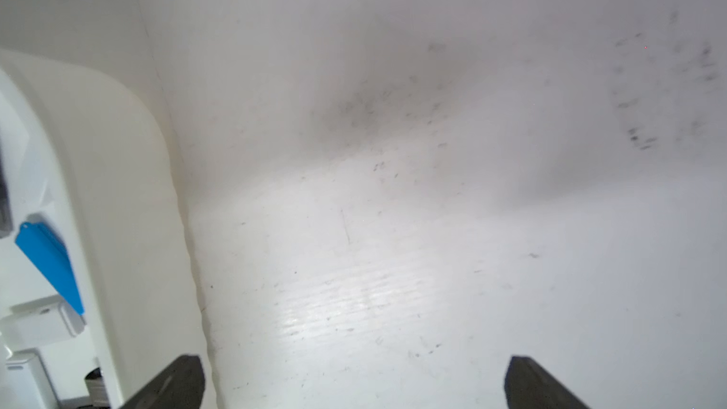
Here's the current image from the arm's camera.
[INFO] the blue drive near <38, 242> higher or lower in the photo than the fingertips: Higher.
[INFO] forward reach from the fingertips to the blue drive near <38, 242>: 0.07 m.
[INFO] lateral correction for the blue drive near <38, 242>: Left.
